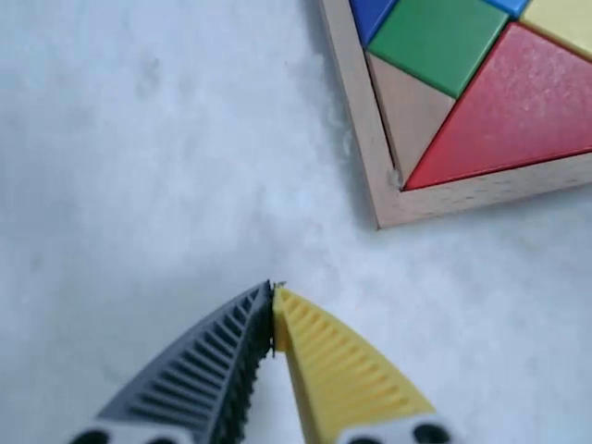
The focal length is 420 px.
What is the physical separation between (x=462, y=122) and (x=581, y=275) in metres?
0.070

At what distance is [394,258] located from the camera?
0.157 meters

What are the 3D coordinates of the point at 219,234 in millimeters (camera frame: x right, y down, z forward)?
(-26, 7, 164)

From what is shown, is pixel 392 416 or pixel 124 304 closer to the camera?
pixel 392 416

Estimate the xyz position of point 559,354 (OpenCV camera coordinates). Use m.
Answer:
(0.097, 0.049, 0.150)

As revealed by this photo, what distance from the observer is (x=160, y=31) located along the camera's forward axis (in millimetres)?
172

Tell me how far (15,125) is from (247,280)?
0.115 meters

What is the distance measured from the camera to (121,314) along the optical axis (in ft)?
0.540

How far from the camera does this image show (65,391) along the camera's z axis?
16.3 cm

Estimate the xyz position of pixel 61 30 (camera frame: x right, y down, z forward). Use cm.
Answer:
(-9.3, -7.7, 17.4)

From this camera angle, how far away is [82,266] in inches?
6.58

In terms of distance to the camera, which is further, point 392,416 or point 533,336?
point 533,336

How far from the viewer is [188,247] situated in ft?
0.541

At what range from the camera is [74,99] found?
6.78 inches

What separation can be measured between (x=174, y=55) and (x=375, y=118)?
3.34 inches

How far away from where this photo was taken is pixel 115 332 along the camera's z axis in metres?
0.164

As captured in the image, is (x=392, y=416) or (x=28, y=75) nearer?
(x=392, y=416)

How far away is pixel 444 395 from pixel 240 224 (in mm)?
97

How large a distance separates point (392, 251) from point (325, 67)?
0.249 ft

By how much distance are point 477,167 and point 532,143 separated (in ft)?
0.068

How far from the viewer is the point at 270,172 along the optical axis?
164 mm
